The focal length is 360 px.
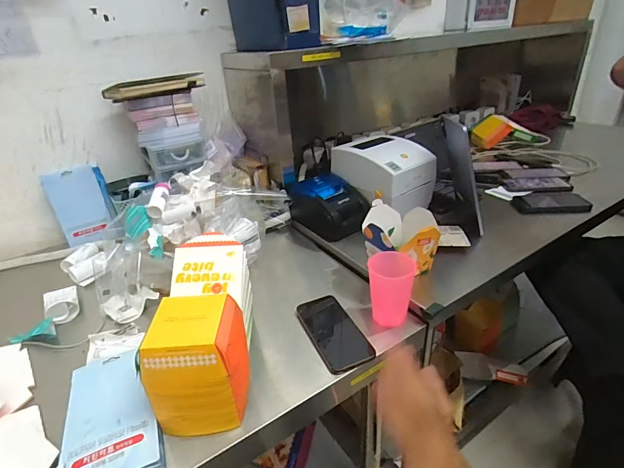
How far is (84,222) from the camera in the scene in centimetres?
93.7

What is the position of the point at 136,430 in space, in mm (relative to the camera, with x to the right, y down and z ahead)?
(-224, 251, 456)

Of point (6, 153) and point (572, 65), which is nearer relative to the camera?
point (6, 153)

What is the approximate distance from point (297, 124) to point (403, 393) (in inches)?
68.81

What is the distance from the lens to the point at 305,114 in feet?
6.16

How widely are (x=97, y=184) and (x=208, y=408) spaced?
2.440 ft

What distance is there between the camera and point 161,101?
85.8cm

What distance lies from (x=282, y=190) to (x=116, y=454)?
658 mm

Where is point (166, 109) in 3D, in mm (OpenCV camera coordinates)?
(-354, -301, 866)

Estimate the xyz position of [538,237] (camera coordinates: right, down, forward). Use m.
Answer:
(0.584, 0.008, 0.942)

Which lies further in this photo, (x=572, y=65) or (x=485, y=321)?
(x=572, y=65)

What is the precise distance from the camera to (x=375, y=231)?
67.7 centimetres

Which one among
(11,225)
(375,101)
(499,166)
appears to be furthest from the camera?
(375,101)

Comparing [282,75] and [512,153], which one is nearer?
[282,75]

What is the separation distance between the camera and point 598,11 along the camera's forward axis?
194.3 centimetres

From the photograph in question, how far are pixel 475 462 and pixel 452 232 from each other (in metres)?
1.03

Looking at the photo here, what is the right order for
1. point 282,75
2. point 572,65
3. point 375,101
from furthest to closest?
1. point 375,101
2. point 572,65
3. point 282,75

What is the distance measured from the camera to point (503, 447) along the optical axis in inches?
52.70

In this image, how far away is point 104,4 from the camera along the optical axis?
0.85 m

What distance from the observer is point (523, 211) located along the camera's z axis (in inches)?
37.08

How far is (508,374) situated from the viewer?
1.20m

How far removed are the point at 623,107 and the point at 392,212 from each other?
2130 millimetres

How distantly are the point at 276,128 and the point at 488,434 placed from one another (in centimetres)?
134.1
